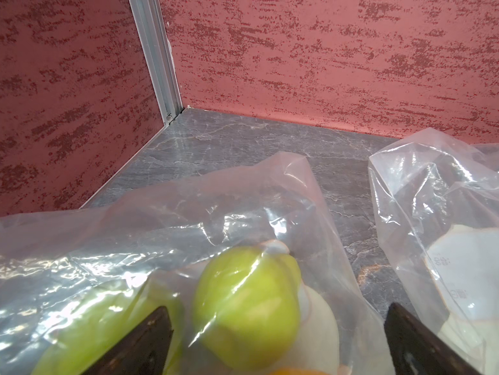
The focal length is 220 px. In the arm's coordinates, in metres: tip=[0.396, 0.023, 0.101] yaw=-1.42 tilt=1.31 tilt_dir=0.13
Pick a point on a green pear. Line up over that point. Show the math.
Green pear: at (245, 309)
Where the gripper would land: (272, 350)
Gap right in the picture ≈ -0.017 m
Gap up in the picture ≈ 0.016 m
Picture right, in the arm's axes = (cos(yaw), sin(yaw)) = (cos(-1.42), sin(-1.42)) = (0.150, -0.989)
Picture up, in the arm's axes = (-sin(yaw), cos(yaw)) = (0.989, 0.150)
Move = gap right × picture right + gap up × picture up = -0.017 × (0.150, -0.989) + 0.016 × (0.989, 0.150) = (0.013, 0.019) m
New position = tip + move = (0.396, 0.023) + (0.013, 0.019) = (0.409, 0.042) m
Distance to move = √(0.013² + 0.019²) = 0.023 m
Lined up to begin with (within 0.02 m)? 0.023 ≥ 0.02, so no
